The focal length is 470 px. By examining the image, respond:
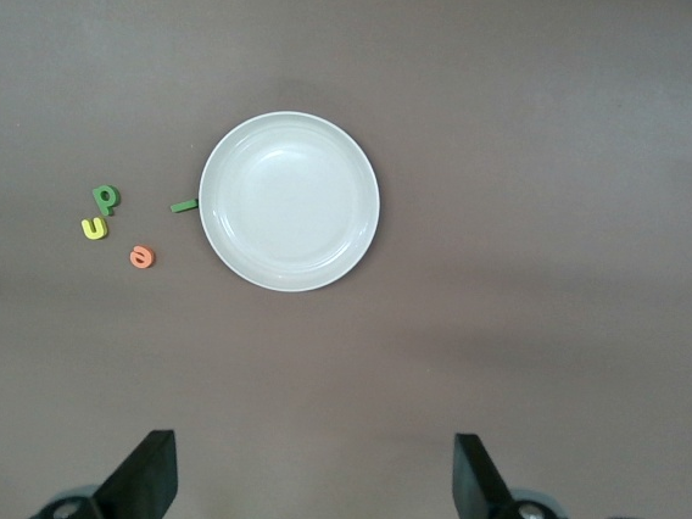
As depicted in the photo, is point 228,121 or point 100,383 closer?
point 228,121

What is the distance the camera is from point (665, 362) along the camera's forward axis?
22.56 inches

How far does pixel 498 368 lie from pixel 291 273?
11.04 inches

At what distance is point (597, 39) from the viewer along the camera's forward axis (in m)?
0.499

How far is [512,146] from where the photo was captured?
524 millimetres

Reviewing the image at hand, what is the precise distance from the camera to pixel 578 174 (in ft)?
1.735

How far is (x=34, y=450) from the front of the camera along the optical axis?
62.8 centimetres

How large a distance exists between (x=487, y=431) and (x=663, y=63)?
1.535 ft

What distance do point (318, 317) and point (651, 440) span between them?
45.8cm

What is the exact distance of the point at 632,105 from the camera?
51.2 centimetres

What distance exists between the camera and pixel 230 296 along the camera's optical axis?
57.3cm

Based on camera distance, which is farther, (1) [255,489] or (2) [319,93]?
(1) [255,489]

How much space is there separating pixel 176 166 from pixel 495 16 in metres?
0.382

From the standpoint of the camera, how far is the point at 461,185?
0.534 m

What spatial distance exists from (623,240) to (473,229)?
0.176 m

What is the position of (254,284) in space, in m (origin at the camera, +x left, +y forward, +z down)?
(0.110, 0.568, 0.030)

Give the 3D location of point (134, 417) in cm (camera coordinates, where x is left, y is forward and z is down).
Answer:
(27.8, 61.3, 20.8)

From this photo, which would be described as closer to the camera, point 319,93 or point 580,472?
point 319,93

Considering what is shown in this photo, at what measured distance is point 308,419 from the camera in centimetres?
60.2

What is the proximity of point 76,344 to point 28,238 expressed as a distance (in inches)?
5.55

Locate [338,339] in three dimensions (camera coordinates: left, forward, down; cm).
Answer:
(1.0, 57.8, 9.8)
